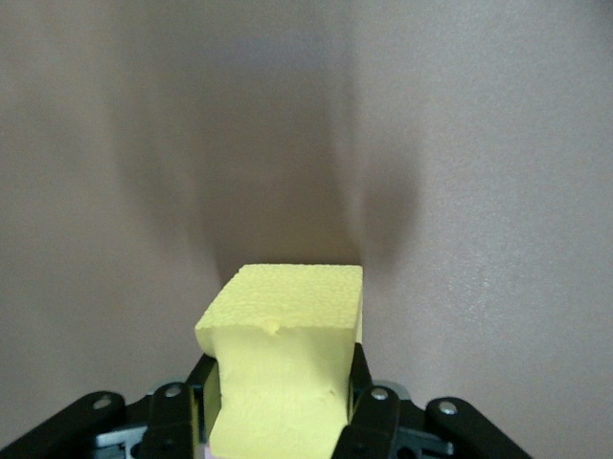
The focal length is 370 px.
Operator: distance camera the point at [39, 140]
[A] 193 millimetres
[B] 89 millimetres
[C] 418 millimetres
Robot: A
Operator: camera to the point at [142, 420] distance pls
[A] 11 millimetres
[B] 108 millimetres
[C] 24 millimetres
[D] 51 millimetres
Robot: B
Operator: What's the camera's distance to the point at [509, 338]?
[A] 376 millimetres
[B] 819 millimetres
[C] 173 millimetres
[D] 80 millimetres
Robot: C
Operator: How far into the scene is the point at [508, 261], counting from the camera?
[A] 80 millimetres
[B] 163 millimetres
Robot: B
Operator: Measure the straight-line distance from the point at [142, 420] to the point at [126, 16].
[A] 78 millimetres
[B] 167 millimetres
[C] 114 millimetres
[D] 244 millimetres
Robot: B
